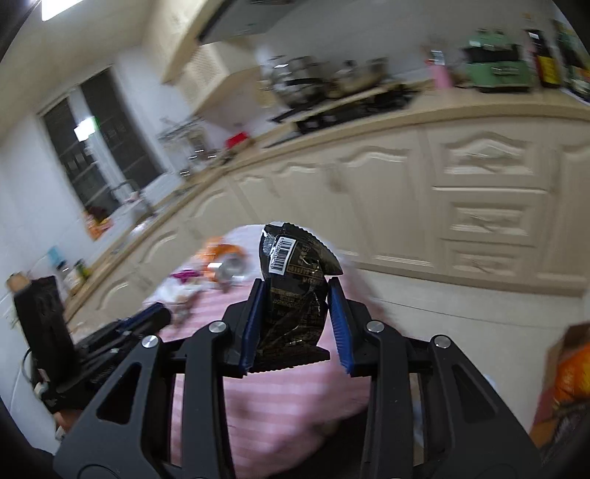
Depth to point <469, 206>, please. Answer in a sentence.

From where the picture was taken, point <469, 206> is about 59.1cm away.

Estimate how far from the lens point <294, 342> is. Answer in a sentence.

The camera is separated from point <294, 342> by 10.6cm.

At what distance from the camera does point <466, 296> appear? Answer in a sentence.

From the lens, point <466, 296> is about 78.0cm away.

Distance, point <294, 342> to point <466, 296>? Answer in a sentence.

distance from point <294, 342> to point <466, 296> is roughly 105.1cm

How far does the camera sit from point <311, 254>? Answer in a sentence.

The camera is separated from point <311, 254> by 12.3cm.

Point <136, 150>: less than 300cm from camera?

yes

